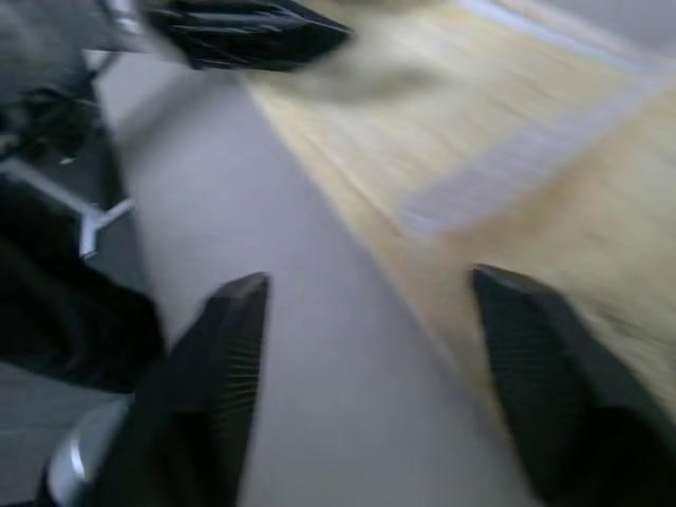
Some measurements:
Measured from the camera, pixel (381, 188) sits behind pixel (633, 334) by 6.0 centimeters.
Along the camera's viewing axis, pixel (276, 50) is 19.3 centimeters out.
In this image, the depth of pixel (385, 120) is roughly 17.5 centimeters.
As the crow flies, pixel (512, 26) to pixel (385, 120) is 6.2 centimeters.
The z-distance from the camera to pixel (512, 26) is 16.5 centimeters.
